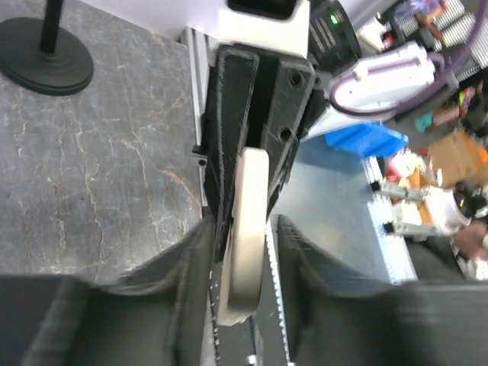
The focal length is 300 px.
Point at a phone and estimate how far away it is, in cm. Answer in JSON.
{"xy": [247, 229], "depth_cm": 11.7}
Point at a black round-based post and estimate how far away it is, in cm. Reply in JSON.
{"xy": [46, 60], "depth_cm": 37.5}
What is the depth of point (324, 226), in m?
0.604
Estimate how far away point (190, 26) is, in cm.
59.9
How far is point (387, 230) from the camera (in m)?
0.735
